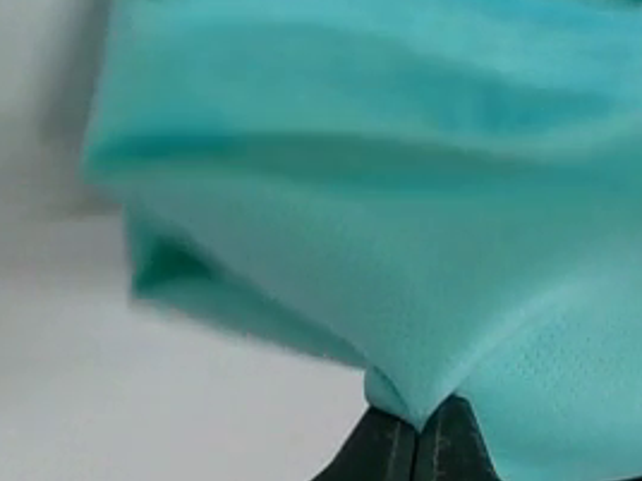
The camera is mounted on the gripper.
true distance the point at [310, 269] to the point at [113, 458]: 15.0 centimeters
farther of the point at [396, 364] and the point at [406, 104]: the point at [406, 104]
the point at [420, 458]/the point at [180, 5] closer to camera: the point at [420, 458]
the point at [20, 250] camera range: 23.2 centimeters
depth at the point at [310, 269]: 17.2 centimeters
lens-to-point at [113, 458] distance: 29.5 centimeters
